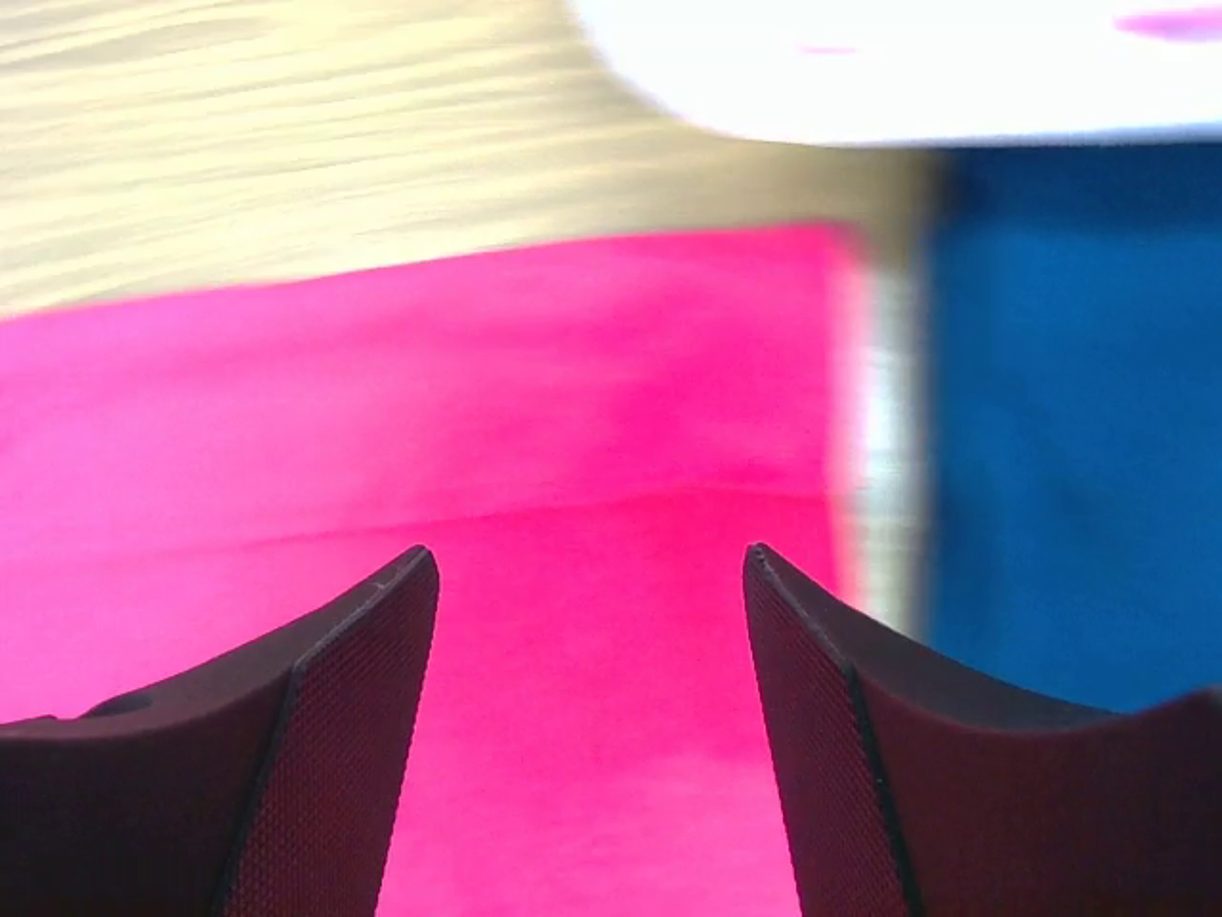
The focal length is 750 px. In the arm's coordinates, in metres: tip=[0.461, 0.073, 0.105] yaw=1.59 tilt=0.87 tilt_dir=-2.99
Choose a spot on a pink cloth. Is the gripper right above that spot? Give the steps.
Pink cloth: pixel (583, 419)
Spot straight below the gripper: (640, 522)
Offset right in the image ≈ -0.017 m
Offset up in the image ≈ 0.032 m
Image right, in the arm's axes = (cos(yaw), sin(yaw)) = (cos(1.59), sin(1.59)) = (-0.019, 1.000)
Image up, in the arm's axes = (-sin(yaw), cos(yaw)) = (-1.000, -0.019)
Move = offset right · image right + offset up · image up = -0.017 · (-0.019, 1.000) + 0.032 · (-1.000, -0.019) = (-0.032, -0.018) m
Goal = tip + move = (0.461, 0.073) + (-0.032, -0.018) = (0.429, 0.055) m
Length of the move = √((-0.032)² + (-0.018)²) = 0.037 m
Lined up (within 0.02 m)? 0.037 ≥ 0.02, so no
